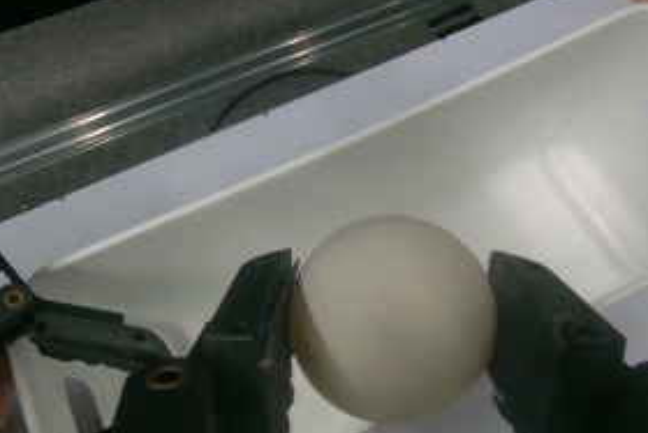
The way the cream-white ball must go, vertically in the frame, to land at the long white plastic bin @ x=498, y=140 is up.
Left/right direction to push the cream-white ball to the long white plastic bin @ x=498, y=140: right.
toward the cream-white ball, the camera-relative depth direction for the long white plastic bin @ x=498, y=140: closer
